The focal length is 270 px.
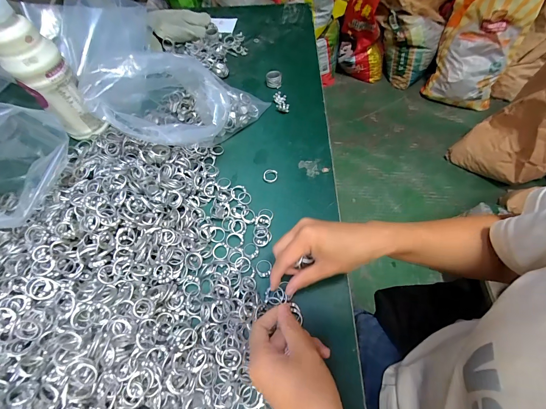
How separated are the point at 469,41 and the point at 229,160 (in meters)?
1.51

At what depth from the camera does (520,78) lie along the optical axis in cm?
138.4

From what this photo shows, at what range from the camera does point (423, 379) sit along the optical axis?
0.32m

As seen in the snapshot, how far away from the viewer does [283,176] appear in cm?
40.6

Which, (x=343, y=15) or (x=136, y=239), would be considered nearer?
(x=136, y=239)

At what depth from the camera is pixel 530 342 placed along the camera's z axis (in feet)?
0.61

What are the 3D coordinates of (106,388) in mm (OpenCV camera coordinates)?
(-157, 174, 254)

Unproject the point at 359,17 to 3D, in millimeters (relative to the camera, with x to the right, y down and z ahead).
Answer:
(438, -944, 1366)

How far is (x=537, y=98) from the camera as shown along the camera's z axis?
1.00 metres

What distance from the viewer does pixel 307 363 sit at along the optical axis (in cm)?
21.4

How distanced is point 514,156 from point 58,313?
5.045 ft

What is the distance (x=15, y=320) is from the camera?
0.26 metres

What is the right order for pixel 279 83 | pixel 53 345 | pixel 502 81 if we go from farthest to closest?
pixel 502 81 → pixel 279 83 → pixel 53 345

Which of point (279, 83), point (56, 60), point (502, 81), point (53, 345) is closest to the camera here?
point (53, 345)

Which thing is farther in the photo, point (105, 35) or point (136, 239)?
point (105, 35)

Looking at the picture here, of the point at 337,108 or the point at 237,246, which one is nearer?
the point at 237,246

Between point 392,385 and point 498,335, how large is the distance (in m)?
0.19

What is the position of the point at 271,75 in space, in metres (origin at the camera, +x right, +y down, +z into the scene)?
(-0.002, -0.229, 0.482)

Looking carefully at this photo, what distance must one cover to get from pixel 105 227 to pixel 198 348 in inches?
6.63

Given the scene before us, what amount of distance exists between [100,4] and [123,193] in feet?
1.45

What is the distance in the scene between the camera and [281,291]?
31.9 centimetres

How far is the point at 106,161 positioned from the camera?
366mm

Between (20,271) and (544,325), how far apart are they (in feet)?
1.58
